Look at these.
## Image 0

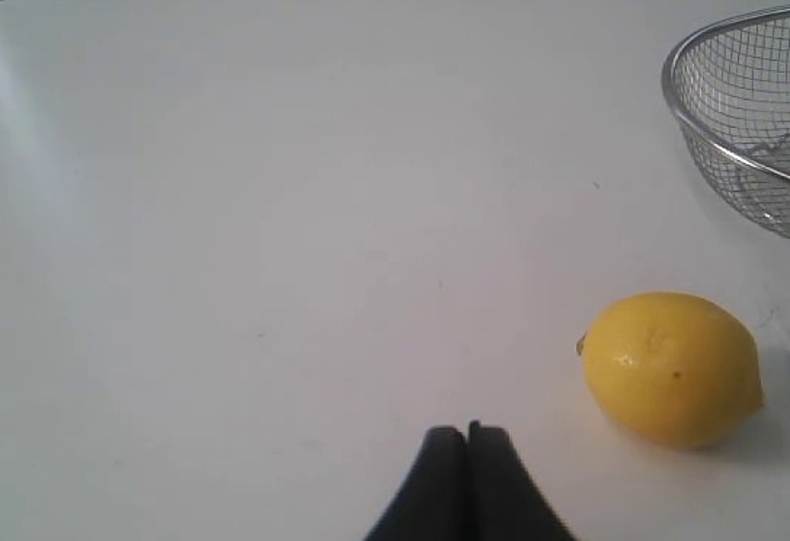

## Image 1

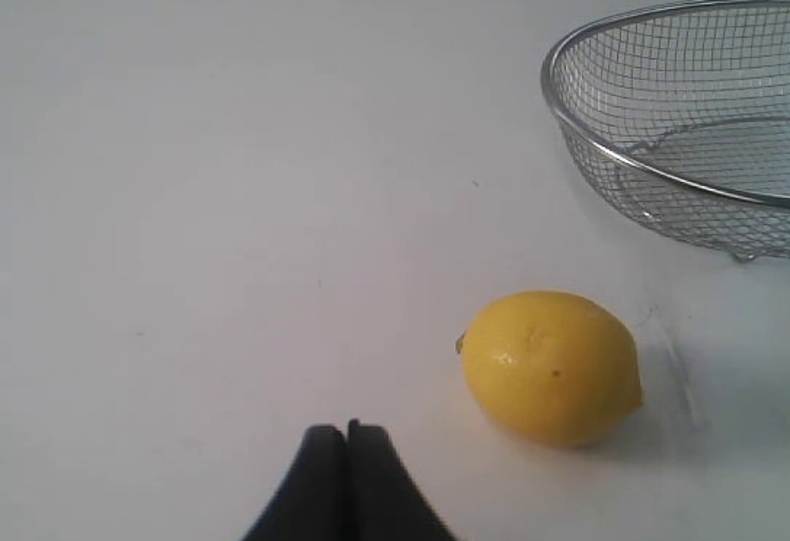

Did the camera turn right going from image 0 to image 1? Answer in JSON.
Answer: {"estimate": "yes"}
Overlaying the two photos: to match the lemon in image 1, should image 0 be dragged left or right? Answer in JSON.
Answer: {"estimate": "left"}
